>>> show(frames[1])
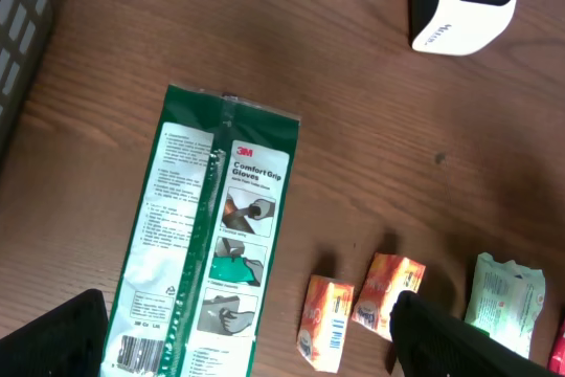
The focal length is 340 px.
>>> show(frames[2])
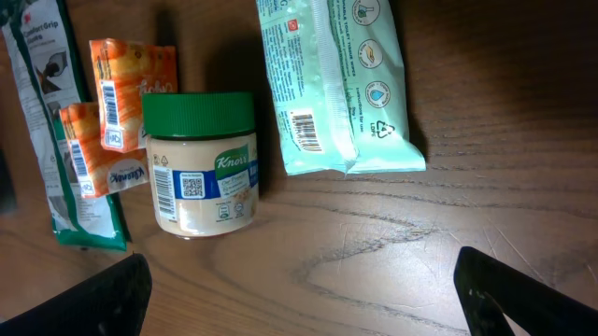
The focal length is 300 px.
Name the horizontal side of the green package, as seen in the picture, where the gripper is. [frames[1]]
right
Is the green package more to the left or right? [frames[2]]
left
